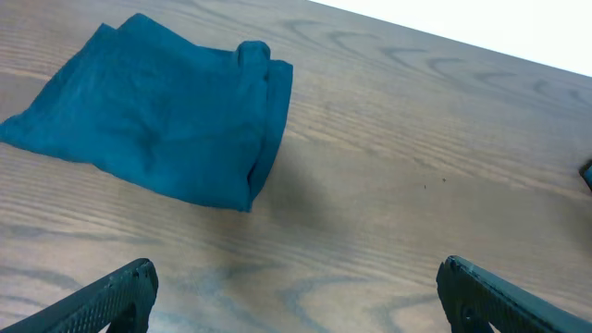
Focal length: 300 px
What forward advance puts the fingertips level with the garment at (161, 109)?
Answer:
30.9 cm.
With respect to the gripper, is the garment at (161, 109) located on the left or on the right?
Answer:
Left.
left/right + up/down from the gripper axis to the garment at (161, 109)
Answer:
Left 17.6 cm; down 3.1 cm.
